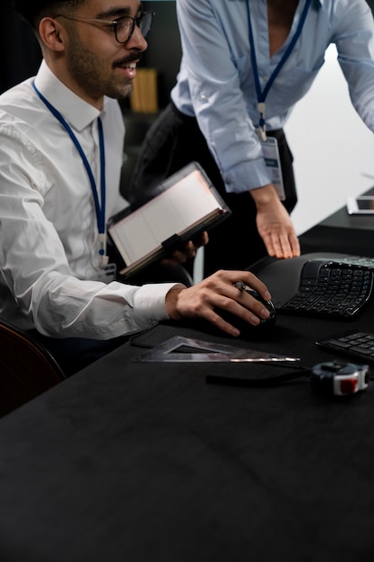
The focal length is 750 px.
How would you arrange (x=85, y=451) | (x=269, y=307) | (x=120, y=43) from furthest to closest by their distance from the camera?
(x=120, y=43)
(x=269, y=307)
(x=85, y=451)

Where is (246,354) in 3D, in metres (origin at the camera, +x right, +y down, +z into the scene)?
(0.10, 0.12, 1.23)

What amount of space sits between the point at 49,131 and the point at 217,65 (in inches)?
20.2

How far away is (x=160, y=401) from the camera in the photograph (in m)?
1.08

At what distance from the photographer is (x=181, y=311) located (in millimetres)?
1361

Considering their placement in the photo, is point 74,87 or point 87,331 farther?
point 74,87

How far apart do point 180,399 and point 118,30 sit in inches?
41.1

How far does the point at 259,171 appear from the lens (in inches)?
77.8

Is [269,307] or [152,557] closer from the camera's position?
[152,557]

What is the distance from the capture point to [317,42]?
2.08m

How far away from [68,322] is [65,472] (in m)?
0.60

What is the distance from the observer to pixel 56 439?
38.5 inches

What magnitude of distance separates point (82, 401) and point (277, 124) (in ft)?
4.82

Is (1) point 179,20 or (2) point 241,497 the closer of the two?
(2) point 241,497

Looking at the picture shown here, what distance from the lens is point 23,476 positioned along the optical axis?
2.93 ft

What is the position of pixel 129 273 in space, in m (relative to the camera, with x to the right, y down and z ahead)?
(-0.13, -0.02, 1.74)

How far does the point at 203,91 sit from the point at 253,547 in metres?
1.48

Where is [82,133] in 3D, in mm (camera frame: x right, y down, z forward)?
(-258, -363, 1841)

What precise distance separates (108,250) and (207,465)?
1110mm

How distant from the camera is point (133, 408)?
1060mm

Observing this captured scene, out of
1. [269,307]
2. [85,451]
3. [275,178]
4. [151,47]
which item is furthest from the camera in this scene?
[151,47]

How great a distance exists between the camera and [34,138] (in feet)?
5.62

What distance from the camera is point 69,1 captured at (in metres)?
1.71
